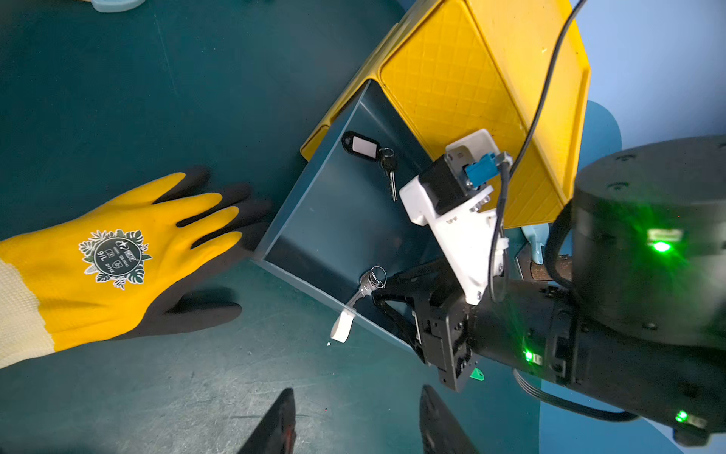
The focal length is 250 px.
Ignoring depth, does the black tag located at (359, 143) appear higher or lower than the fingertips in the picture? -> Higher.
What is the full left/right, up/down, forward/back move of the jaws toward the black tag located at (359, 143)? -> Right 0.0 inches / up 2.2 inches / forward 7.5 inches.
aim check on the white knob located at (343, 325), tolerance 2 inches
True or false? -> False.
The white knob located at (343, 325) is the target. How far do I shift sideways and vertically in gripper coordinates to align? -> Left 0.6 inches / down 3.4 inches.
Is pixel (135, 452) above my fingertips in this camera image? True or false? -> False.
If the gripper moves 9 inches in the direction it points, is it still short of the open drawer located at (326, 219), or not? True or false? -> False.
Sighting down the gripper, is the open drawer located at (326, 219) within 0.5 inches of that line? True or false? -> False.
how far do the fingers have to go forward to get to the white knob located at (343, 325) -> 4.7 inches.
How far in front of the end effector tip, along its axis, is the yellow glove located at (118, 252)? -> 4.2 inches.
